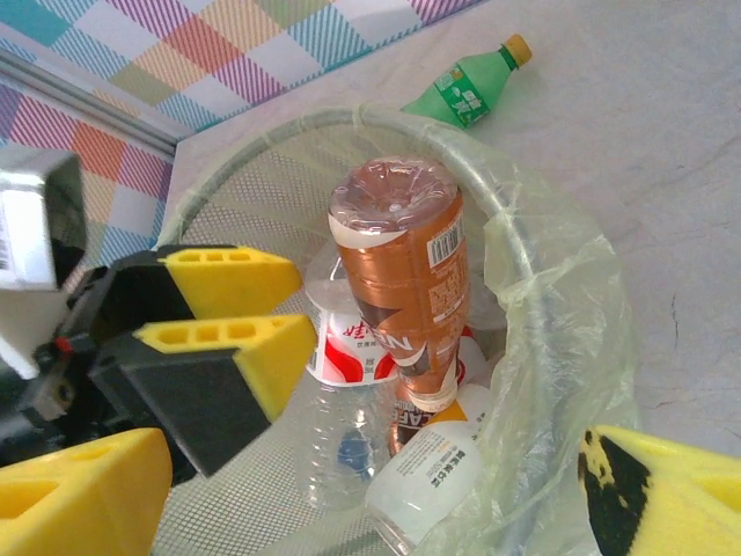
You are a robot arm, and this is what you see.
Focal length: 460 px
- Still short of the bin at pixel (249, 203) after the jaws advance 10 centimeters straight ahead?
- yes
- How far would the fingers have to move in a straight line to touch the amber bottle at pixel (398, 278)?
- The Euclidean distance from the gripper fingertips to the amber bottle at pixel (398, 278) is 10.2 centimeters.
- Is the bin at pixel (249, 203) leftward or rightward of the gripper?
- From the hand's current position, the bin at pixel (249, 203) is to the left.
